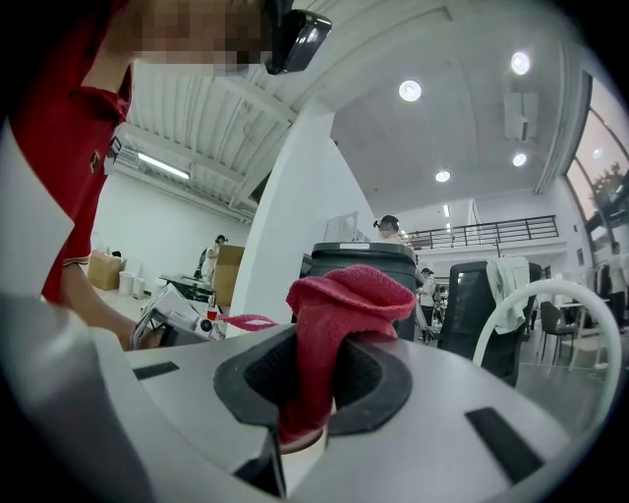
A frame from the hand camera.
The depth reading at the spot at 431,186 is 3.93 m.
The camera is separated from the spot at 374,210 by 5.49 m.
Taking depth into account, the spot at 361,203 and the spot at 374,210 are 2.83 m apart.
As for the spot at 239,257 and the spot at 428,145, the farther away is the spot at 428,145.
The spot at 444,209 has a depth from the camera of 4.34 m.
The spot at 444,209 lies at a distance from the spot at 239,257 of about 6.39 m.
